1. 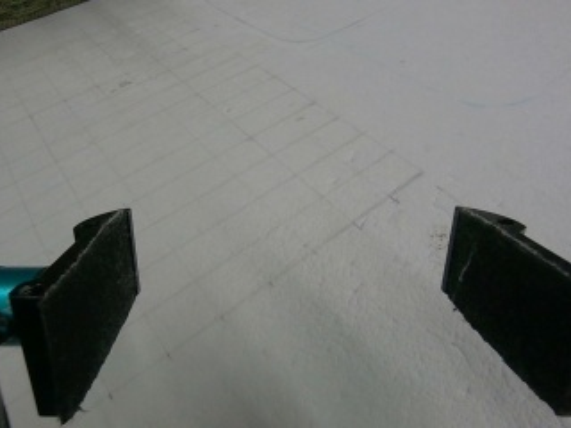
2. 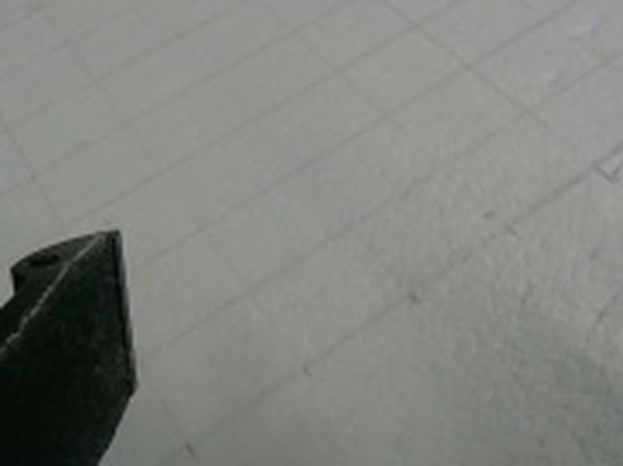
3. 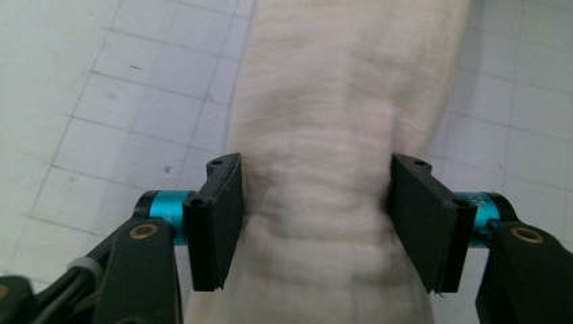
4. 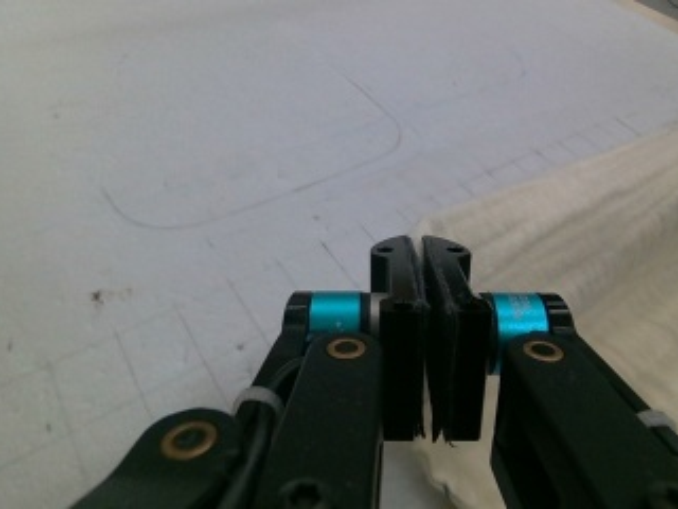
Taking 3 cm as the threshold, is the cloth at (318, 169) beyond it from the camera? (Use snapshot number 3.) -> yes
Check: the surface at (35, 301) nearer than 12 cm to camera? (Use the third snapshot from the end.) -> yes
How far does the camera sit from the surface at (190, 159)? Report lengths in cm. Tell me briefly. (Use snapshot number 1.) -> Approximately 21 cm.
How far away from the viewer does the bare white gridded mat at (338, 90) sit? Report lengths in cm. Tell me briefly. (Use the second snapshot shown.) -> Looks like 17 cm.
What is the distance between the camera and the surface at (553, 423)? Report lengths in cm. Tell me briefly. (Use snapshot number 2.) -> Approximately 12 cm.
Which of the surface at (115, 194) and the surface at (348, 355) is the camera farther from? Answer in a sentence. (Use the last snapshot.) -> The surface at (115, 194) sits farther back.
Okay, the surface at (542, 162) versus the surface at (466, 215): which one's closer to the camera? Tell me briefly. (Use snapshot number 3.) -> Should be the surface at (466, 215).
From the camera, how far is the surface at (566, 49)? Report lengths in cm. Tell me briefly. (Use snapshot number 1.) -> Approximately 26 cm.
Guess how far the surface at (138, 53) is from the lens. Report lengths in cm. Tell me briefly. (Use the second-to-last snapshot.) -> About 12 cm from the camera.
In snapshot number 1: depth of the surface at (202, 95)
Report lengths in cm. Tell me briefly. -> About 24 cm.
